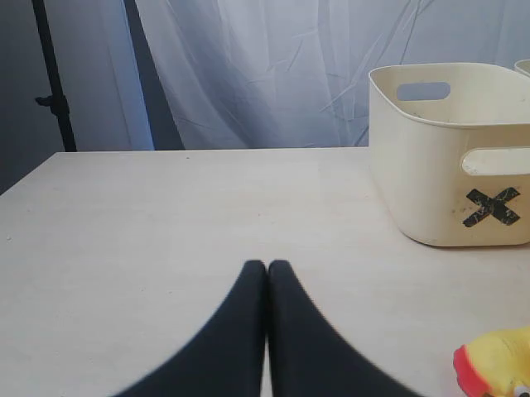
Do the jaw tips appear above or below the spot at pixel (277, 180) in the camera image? below
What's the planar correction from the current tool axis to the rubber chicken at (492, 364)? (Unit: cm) 15.4 centimetres to the right and 14.4 centimetres down
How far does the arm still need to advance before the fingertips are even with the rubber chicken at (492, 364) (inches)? 4.6 inches
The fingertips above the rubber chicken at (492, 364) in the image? yes
